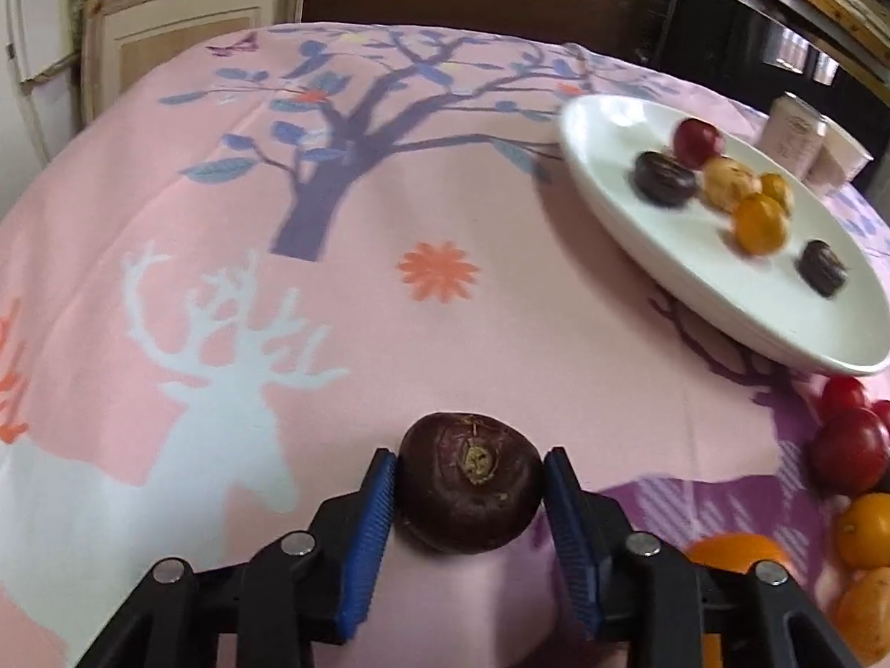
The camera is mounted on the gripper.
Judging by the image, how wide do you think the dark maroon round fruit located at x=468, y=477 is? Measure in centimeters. 3.8cm.
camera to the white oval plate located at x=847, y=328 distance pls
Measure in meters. 0.204m.
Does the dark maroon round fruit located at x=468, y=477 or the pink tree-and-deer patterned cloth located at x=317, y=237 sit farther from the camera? The pink tree-and-deer patterned cloth.
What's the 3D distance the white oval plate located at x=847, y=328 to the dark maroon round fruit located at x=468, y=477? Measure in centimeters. 26.5cm.
